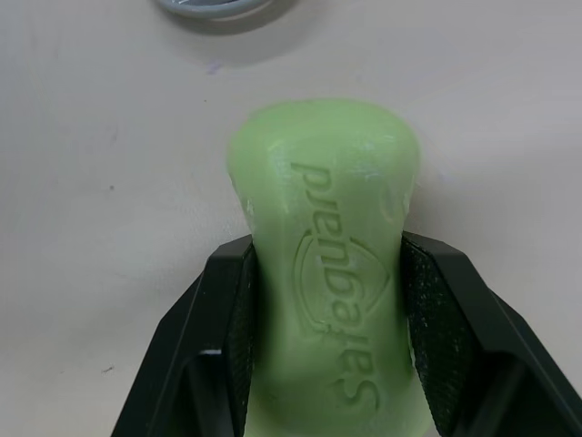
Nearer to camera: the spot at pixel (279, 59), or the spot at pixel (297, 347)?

The spot at pixel (297, 347).

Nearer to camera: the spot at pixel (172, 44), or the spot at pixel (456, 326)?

The spot at pixel (456, 326).

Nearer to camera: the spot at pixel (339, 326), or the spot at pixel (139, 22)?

The spot at pixel (339, 326).

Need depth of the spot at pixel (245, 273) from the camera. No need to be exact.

Around 0.07 m.

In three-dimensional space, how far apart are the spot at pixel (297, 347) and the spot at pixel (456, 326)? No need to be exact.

Around 0.03 m.

